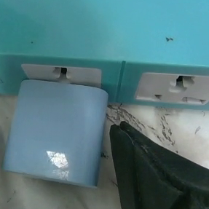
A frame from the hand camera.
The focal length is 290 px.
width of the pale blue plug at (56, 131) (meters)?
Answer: 0.04 m
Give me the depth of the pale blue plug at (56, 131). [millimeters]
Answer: 118 mm
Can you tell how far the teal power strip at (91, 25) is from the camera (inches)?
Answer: 4 in
